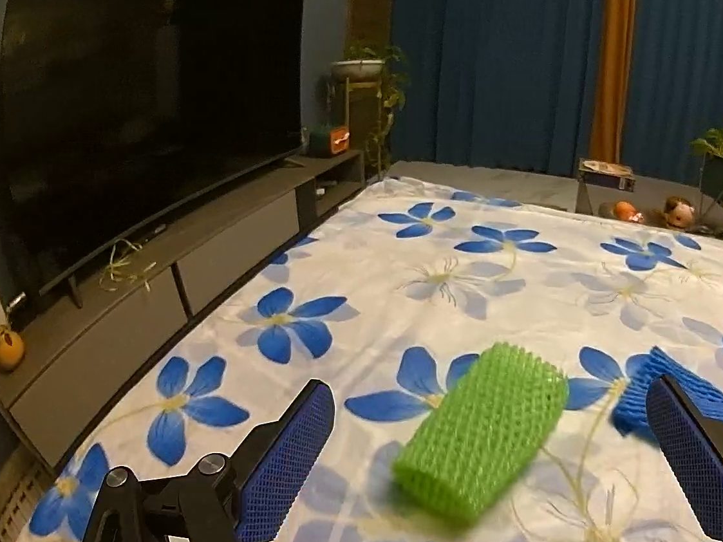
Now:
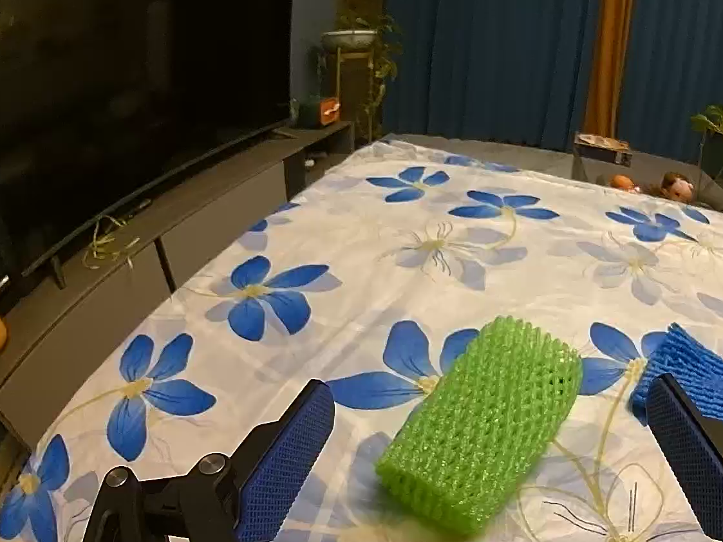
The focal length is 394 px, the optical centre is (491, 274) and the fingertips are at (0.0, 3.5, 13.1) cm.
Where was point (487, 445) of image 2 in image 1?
[483, 448]
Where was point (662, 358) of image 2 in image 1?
[642, 377]
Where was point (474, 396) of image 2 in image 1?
[473, 409]
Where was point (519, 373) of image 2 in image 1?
[512, 390]
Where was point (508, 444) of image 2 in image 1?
[500, 448]
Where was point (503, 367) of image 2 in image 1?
[498, 385]
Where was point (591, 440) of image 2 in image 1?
[575, 448]
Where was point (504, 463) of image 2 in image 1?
[497, 463]
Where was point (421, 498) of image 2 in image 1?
[429, 493]
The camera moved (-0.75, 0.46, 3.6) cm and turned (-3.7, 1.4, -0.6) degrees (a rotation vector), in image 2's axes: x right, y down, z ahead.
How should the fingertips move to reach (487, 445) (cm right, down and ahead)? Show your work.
In image 1: (483, 448)
Lens distortion: too large to triangulate
Depth ~ 14.3 cm
Right of the camera ~ -0.1 cm
Down from the camera ~ 6.6 cm
Offset = (right, down, depth) - fingertips = (-0.1, 6.6, 14.3) - (0.0, 3.5, 13.1) = (-0.1, 3.1, 1.2) cm
Would closing now pinch that exact spot? no
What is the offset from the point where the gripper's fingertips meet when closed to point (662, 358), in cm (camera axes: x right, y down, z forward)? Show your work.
In image 1: (642, 377)
Lens distortion: large, but it mostly cancels out here
Without the rotation = (642, 377) rotated by (3.7, -1.4, 0.6) degrees = (628, 351)
Disparity in x = 628 - 662 = -34 px
Pixels from centre = 628 - 491 = 137 px
Depth = (focal length * move right - pixels from centre * move ahead) / disparity = (394 * (-0.75) - 137 * 3.6) / (-34) = (-295.5 - 493.2) / (-34) = -788.7 / (-34) = 23.2 cm
Right of the camera ~ 11.0 cm
Down from the camera ~ 5.3 cm
Offset = (right, down, depth) - fingertips = (11.0, 5.3, 23.2) - (0.0, 3.5, 13.1) = (11.0, 1.8, 10.1) cm
Would closing now pinch that exact spot? no
